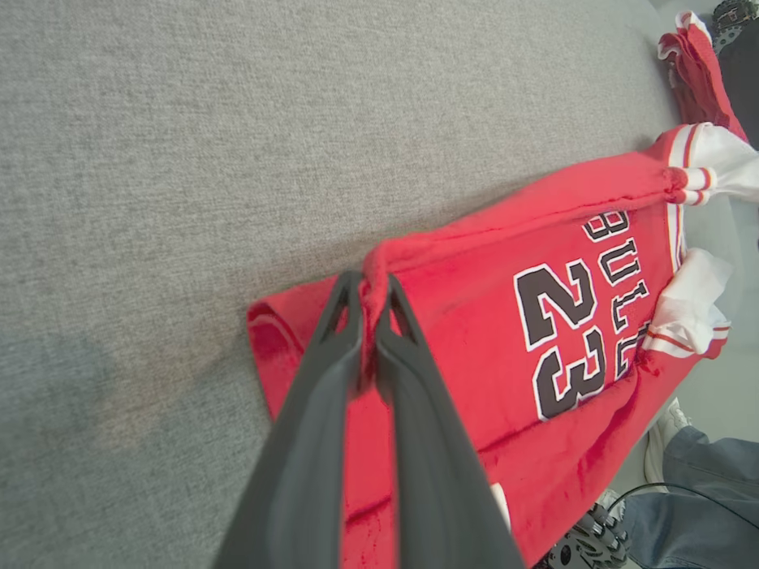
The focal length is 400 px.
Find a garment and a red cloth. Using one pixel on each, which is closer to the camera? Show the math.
Garment: at (536, 279), depth ≈ 22.5 cm
Red cloth: at (685, 46), depth ≈ 38.8 cm
Compare the depths: 22.5 < 38.8
Closer: garment
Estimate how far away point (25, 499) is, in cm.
9.9
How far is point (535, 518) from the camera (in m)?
0.19
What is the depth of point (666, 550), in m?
0.64
